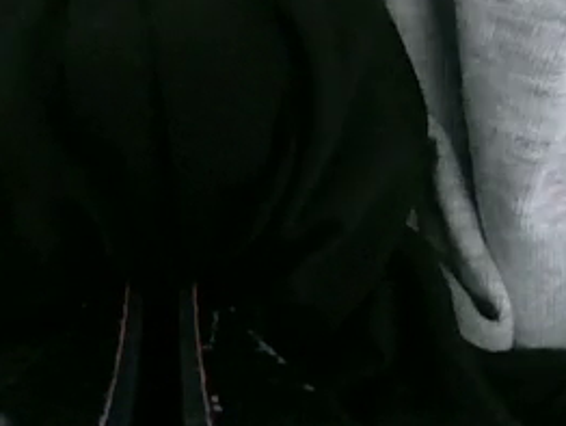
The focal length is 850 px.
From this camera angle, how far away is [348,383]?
0.140 metres

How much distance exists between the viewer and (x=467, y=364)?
0.477 ft

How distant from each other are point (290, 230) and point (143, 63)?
0.033 metres

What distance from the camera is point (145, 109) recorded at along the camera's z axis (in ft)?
0.395

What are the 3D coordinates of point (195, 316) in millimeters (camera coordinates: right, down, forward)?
(-12, 14, 111)

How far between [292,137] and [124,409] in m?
0.057

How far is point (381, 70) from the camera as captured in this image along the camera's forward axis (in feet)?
0.436

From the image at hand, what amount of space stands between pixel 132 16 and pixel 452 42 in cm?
5.6

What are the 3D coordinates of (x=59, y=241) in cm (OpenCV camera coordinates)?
(-3.6, 0.5, 13.2)

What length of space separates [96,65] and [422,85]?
0.183ft

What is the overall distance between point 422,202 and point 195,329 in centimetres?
5.7

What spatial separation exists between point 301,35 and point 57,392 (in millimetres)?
64

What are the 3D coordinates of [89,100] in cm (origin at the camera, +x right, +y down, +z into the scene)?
(-2.8, -1.6, 12.1)

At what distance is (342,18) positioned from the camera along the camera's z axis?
13.0cm

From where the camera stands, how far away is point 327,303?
0.132 metres

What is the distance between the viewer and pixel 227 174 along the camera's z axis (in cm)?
12.4

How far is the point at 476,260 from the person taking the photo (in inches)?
5.68

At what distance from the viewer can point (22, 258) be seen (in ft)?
0.438
